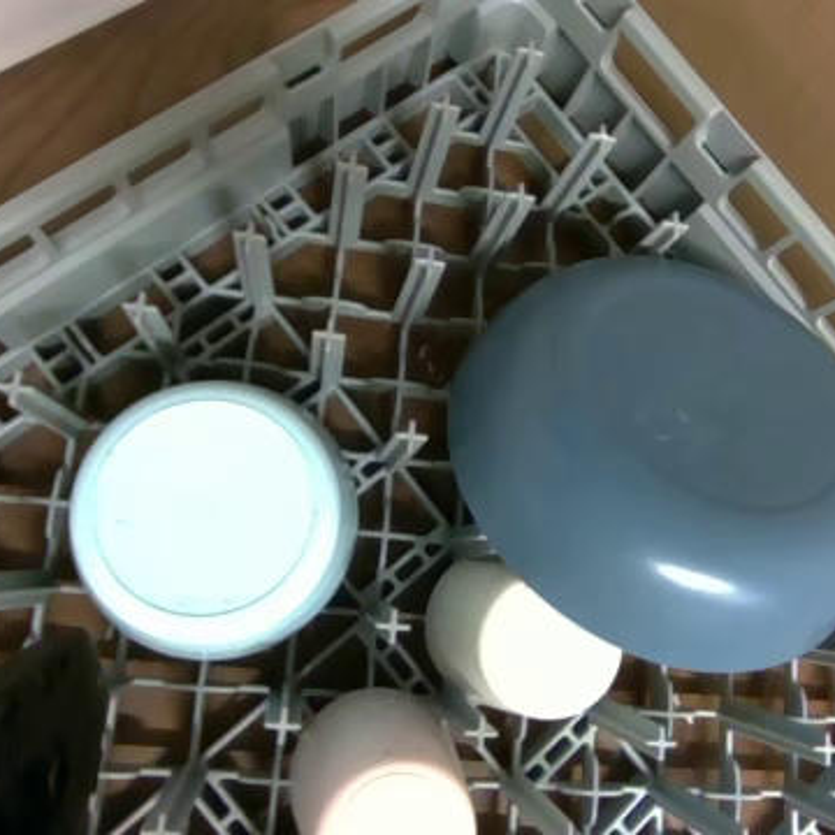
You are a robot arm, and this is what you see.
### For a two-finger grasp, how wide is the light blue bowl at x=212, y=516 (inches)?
About 4.0 inches.

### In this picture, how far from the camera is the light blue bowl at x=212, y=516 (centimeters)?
About 28.1 centimeters.

